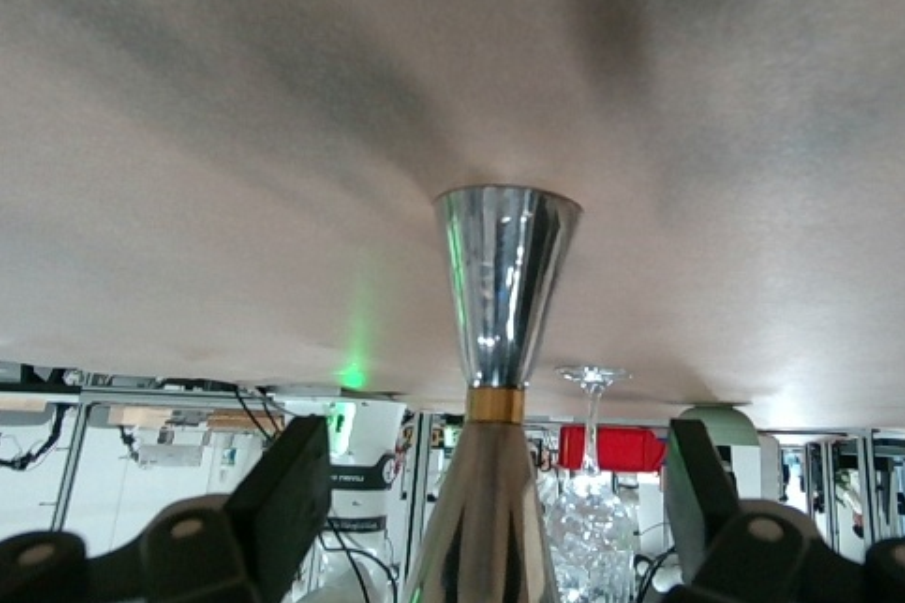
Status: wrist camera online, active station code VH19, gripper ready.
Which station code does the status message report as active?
The active station code is VH19.
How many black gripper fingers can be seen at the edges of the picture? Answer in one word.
Two
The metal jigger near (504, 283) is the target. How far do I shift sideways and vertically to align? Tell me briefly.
Just 0.1 centimeters right and 3.9 centimeters up.
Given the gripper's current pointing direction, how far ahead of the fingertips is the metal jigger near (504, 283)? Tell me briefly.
The metal jigger near (504, 283): 2.5 centimeters.
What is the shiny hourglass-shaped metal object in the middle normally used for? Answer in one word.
Measuring
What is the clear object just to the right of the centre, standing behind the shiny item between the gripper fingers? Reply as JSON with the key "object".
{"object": "stemmed glass"}
